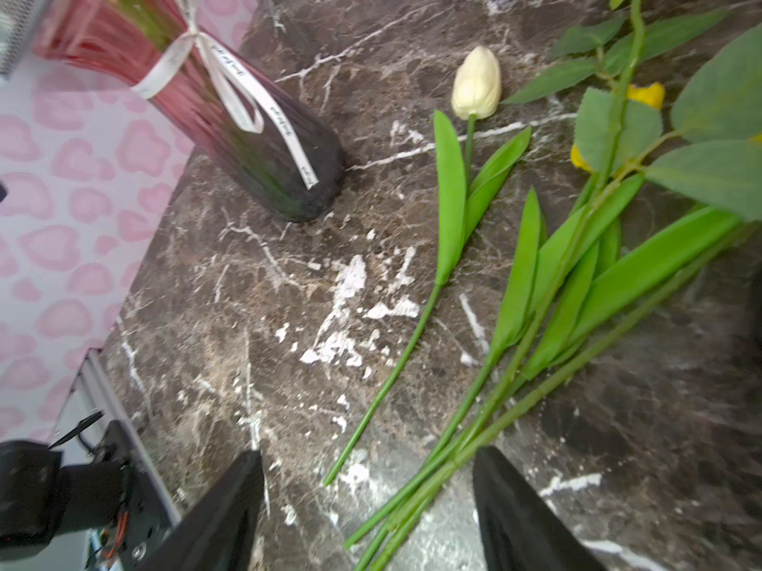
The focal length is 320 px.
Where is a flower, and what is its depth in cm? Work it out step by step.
Position in the image: (477, 80)
Opposite edges: (454, 82), (500, 82)
Size in pixels = 500 - 454 = 46 px
True size: about 3.4 cm
Depth = focal length * true size / size in pixels = 320 * 3.4 / 46 = 23.7 cm
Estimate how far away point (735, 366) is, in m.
0.147
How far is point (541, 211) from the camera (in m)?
0.206
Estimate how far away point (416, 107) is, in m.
0.306
